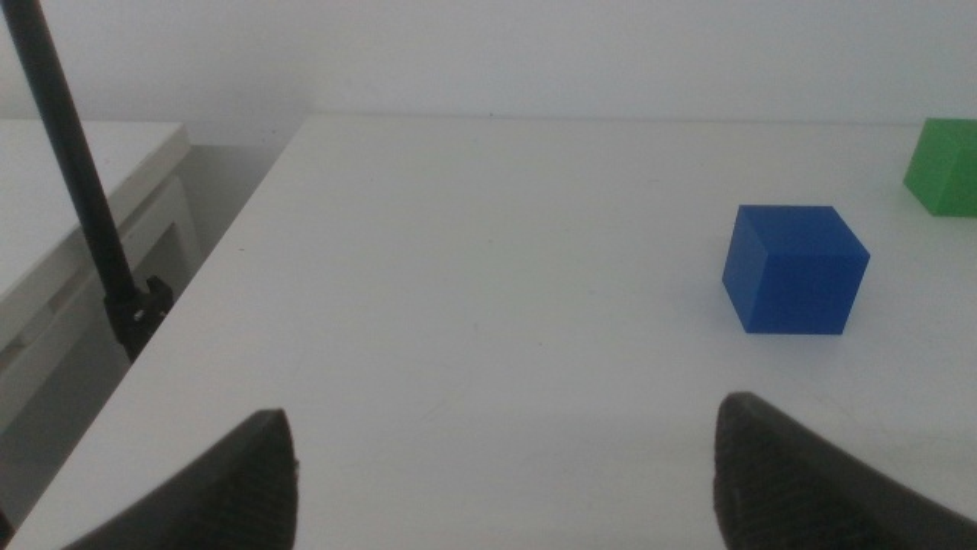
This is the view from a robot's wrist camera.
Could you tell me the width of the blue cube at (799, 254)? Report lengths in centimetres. 7.2 cm.
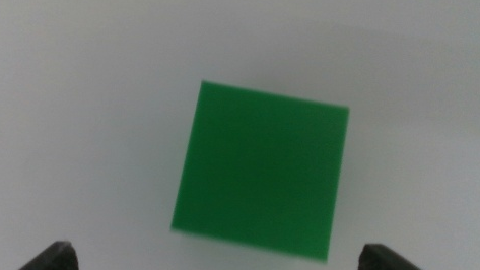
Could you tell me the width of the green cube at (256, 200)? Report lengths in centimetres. 5.4 cm.
